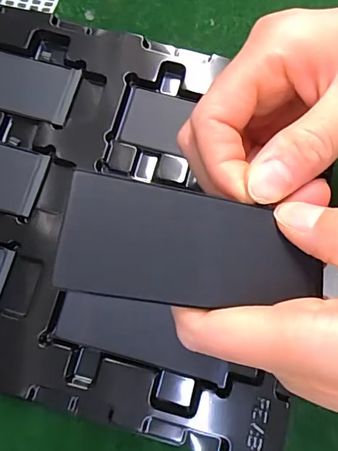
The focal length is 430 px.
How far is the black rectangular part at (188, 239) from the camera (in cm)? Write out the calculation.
Opposite edges: (61, 227), (322, 276)
True size ≈ 8.9 cm
Size in pixels = √((322 − 61)² + (276 − 227)²) = 266 px
Depth = focal length × true size ÷ size in pixels = 430 × 8.9 ÷ 266 = 14.4 cm
